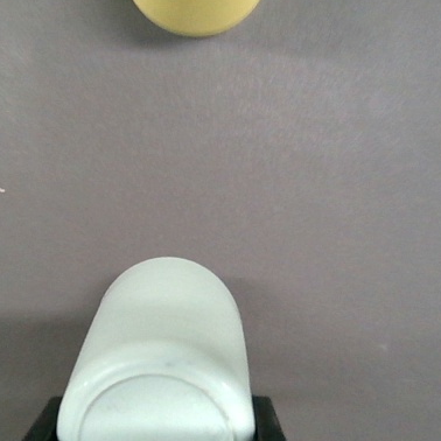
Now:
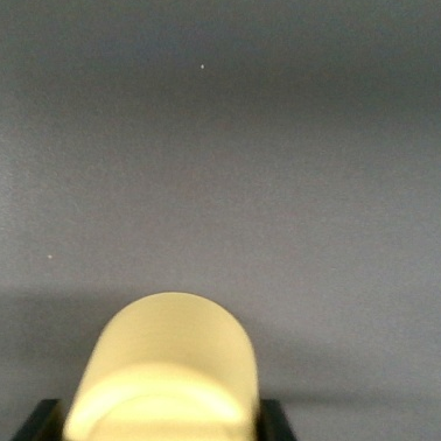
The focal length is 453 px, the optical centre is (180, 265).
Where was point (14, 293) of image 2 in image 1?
out of view
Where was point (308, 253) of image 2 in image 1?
out of view
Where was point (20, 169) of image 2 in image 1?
out of view
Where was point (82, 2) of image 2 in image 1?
out of view
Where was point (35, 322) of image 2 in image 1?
out of view
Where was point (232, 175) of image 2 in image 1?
out of view
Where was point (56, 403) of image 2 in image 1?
on the gripper
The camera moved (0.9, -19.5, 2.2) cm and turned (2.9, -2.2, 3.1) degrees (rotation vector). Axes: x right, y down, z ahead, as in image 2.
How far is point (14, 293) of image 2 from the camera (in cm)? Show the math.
Match in image 1: out of view, so can't triangulate
Depth ≈ 21.3 cm
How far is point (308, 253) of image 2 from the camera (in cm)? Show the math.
Match in image 1: out of view, so can't triangulate
Depth ≈ 20.7 cm
